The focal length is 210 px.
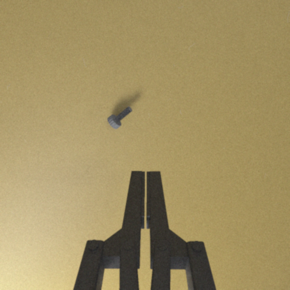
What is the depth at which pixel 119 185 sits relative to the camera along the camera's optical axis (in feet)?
0.888

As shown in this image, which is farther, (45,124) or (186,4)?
(45,124)

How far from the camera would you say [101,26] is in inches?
6.77

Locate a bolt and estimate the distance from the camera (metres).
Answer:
(117, 119), 0.208 metres

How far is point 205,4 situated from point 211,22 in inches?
0.54

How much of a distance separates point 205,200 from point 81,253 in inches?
9.11

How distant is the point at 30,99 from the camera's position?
0.207m

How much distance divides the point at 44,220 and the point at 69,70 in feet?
0.748

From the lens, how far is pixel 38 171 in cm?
25.7

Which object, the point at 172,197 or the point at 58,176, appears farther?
the point at 172,197

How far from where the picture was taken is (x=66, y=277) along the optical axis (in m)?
0.405

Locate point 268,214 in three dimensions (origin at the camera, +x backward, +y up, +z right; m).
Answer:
(-0.303, -0.099, 0.177)

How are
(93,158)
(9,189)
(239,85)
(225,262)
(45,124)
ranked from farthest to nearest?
(225,262)
(9,189)
(93,158)
(45,124)
(239,85)

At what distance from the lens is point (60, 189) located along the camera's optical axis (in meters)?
0.274

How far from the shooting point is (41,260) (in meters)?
0.371

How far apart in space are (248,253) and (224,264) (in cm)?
4.9

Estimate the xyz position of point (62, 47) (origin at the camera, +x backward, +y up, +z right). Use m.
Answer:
(-0.181, 0.084, -0.072)

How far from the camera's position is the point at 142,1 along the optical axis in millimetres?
163
